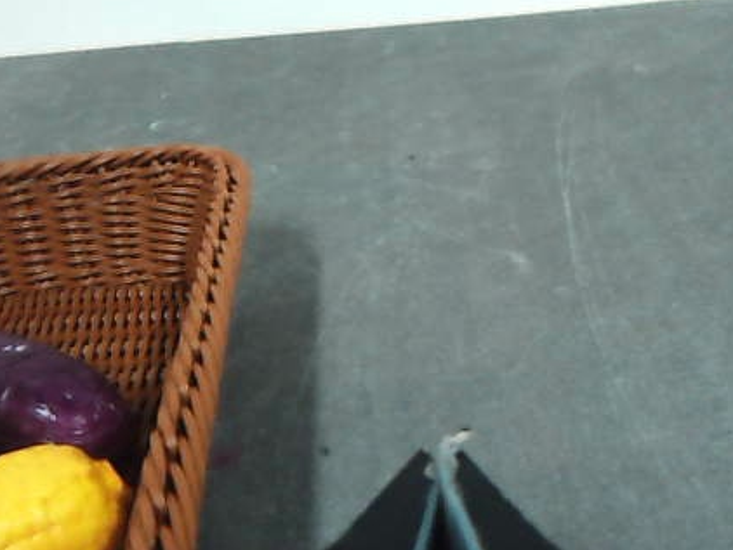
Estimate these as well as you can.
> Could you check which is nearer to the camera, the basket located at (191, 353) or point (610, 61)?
It's the basket located at (191, 353).
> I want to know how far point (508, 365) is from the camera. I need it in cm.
31.7 cm or so.
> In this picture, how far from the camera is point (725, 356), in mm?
Its depth is about 306 mm.
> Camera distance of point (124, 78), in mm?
I'd say 650 mm.
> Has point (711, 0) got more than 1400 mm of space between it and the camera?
no
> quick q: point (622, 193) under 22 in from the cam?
yes
